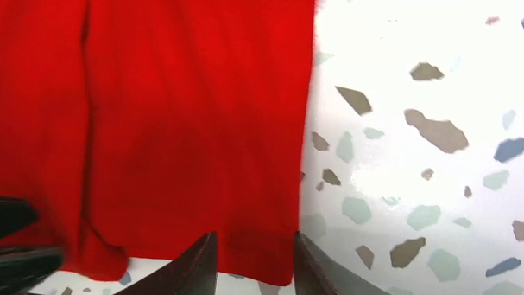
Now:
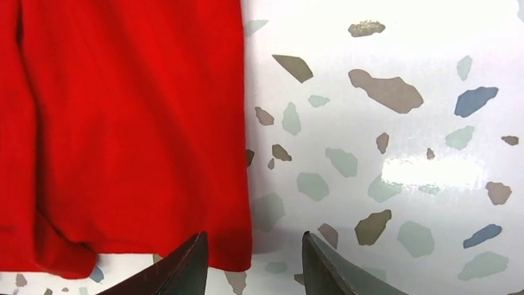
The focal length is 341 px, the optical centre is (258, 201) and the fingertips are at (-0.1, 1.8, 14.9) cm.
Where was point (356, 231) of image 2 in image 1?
[390, 254]
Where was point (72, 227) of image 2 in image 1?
[111, 230]
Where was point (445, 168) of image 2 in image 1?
[479, 205]
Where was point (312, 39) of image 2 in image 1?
[375, 76]
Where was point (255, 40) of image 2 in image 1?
[321, 70]
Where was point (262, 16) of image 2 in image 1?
[330, 50]
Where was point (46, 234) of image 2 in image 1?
[86, 236]
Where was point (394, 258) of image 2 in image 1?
[422, 281]
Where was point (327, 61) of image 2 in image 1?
[386, 99]
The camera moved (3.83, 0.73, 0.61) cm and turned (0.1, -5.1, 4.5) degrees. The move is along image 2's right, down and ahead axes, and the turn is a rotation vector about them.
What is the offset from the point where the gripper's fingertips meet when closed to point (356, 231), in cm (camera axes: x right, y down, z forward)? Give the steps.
Match in image 1: (390, 254)
Lens distortion: small
Without the rotation = (390, 254) rotated by (-0.1, 5.1, -4.5) degrees = (430, 245)
Disparity in x = 430 - 356 = 74 px
Pixels from centre = 430 - 258 = 172 px
Depth = (focal length * move right - pixels from centre * move ahead) / disparity = (341 * 3.83 - 172 * 0.61) / 74 = (1306.03 - 104.92) / 74 = 1201.11 / 74 = 16.2 cm
Right of the camera = (x - centre x) * depth / focal length = (356 - 258) * 16.2 / 341 = 4.7 cm
Down from the camera = (y - centre y) * depth / focal length = (231 - 201) * 16.2 / 341 = 1.4 cm
Offset = (right, down, depth) - fingertips = (4.7, 1.4, 16.2) - (-0.1, 1.8, 14.9) = (4.8, -0.4, 1.3) cm
Between the fingers? maybe
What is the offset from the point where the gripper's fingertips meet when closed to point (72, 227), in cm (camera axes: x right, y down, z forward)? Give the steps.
Match in image 1: (111, 230)
Lens distortion: small
Without the rotation = (111, 230) rotated by (-0.1, 5.1, -4.5) degrees = (148, 240)
Disparity in x = 148 - 72 = 76 px
Pixels from centre = 148 - 258 = -110 px
Depth = (focal length * move right - pixels from centre * move ahead) / disparity = (341 * 3.83 - (-110) * 0.61) / 76 = (1306.03 - (-67.1)) / 76 = 1373.13 / 76 = 18.1 cm
Right of the camera = (x - centre x) * depth / focal length = (72 - 258) * 18.1 / 341 = -9.9 cm
Down from the camera = (y - centre y) * depth / focal length = (227 - 201) * 18.1 / 341 = 1.4 cm
Offset = (right, down, depth) - fingertips = (-9.9, 1.4, 18.1) - (-0.1, 1.8, 14.9) = (-9.8, -0.4, 3.2) cm
Between the fingers? no
